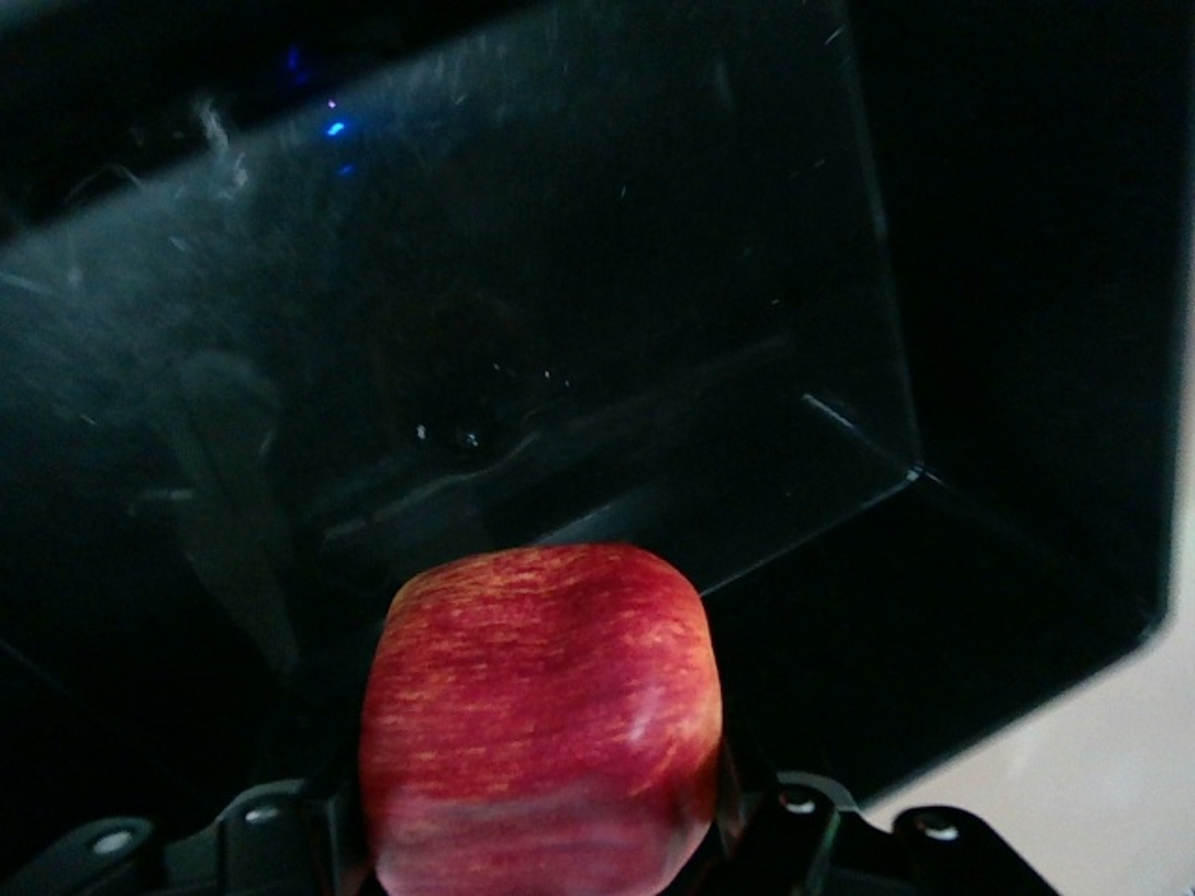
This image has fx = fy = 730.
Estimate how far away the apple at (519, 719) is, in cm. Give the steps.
Physical size ≈ 6.3 cm
Opposite edges: (363, 719), (721, 719)
Apparent size = 721 − 363 = 358 px
Distance from the camera = focal length × physical size ÷ apparent size = 730 × 6.3 ÷ 358 = 12.8 cm
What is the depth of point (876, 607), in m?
0.268
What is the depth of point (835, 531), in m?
0.299
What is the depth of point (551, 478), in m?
0.250
